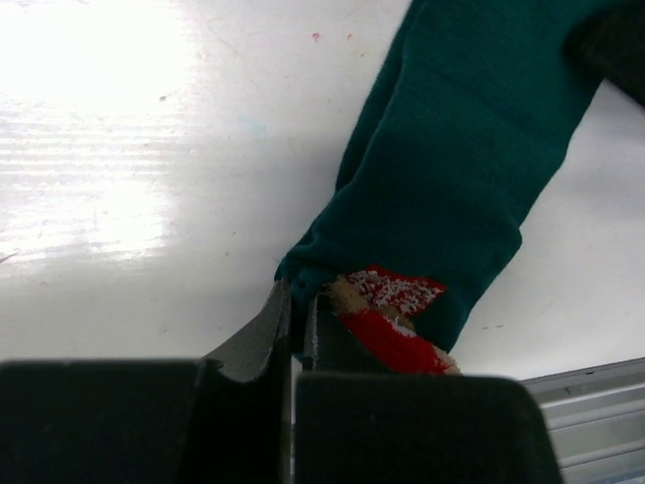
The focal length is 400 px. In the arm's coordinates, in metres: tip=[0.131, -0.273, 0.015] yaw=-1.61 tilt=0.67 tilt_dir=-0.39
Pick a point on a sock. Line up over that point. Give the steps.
Sock: pixel (489, 103)
Where the gripper would land: (300, 282)
Gap right in the picture ≈ 0.070 m
Gap up in the picture ≈ 0.070 m
Picture right, in the arm's axes = (cos(yaw), sin(yaw)) = (cos(-1.61), sin(-1.61)) = (-0.039, -0.999)
Picture up, in the arm's axes = (-sin(yaw), cos(yaw)) = (0.999, -0.039)
Move = gap right × picture right + gap up × picture up = 0.070 × (-0.039, -0.999) + 0.070 × (0.999, -0.039) = (0.067, -0.073) m
Goal = tip + move = (0.131, -0.273) + (0.067, -0.073) = (0.198, -0.346) m
Length of the move = √(0.067² + (-0.073)²) = 0.099 m
Lined up to begin with (within 0.02 m)? 0.099 ≥ 0.02, so no
